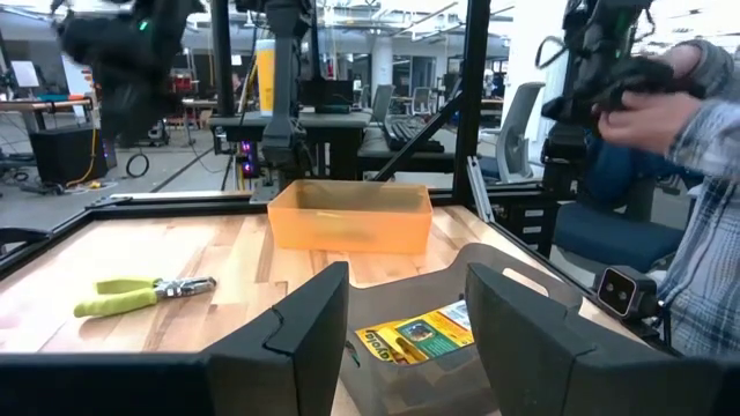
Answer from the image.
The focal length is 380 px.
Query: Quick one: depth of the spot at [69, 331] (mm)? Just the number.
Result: 385
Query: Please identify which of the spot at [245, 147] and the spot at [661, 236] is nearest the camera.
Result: spot at [245, 147]
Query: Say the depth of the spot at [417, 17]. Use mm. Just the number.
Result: 3886
